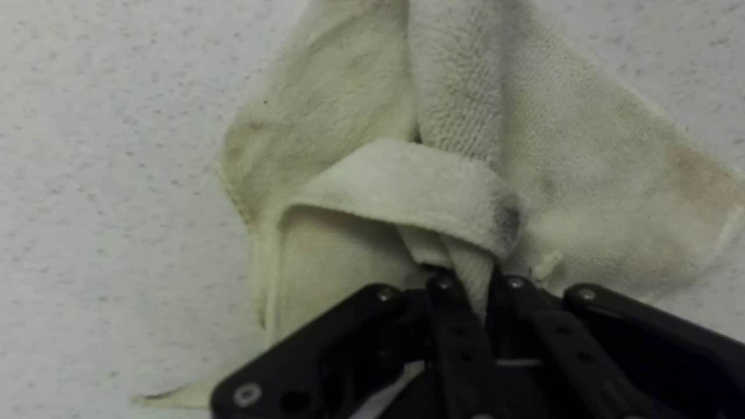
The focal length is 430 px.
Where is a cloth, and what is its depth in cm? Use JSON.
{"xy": [440, 144], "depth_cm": 14.0}
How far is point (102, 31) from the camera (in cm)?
16.4
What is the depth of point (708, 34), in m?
0.164
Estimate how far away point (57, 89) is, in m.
0.167
